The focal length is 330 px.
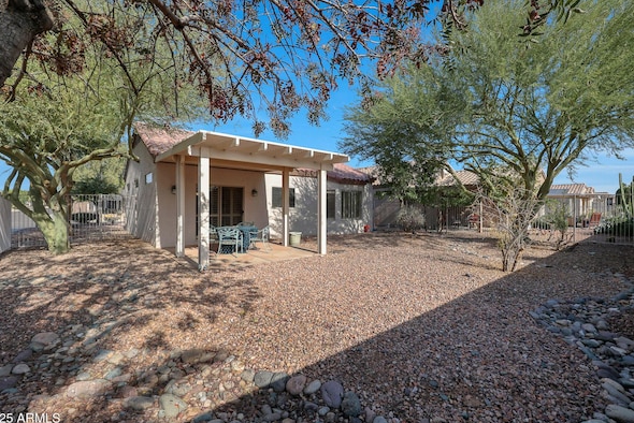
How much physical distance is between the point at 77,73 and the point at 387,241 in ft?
38.7

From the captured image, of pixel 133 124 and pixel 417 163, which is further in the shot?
pixel 417 163

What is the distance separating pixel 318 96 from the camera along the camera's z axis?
3.92 meters

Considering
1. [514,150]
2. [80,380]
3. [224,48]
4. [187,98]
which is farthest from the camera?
[514,150]

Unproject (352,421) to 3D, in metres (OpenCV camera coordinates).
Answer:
(0.32, 1.84, 2.85)

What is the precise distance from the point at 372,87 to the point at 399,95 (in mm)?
6596

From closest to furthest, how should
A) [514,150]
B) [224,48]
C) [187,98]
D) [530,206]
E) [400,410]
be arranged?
[400,410], [224,48], [530,206], [187,98], [514,150]

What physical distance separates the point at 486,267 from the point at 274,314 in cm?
607

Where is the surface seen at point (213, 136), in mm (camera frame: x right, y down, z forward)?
(-2281, -1649, 7245)

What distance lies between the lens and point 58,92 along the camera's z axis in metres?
7.08

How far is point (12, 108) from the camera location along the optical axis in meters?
7.45

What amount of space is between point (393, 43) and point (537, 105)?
8.12 m

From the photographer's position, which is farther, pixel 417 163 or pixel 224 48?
pixel 417 163

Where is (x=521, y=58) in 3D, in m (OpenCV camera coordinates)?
(4.89, -3.65, 7.59)

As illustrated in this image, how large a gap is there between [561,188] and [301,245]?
2824 centimetres

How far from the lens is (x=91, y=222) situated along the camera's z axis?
23.0 metres

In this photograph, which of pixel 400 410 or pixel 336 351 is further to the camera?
pixel 336 351

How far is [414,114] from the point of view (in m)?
9.89

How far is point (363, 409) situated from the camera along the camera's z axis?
9.65 feet

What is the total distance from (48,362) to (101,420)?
153 cm

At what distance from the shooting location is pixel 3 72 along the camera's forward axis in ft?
5.94

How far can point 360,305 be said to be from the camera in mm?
5343

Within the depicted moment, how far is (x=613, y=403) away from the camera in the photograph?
2.86 metres
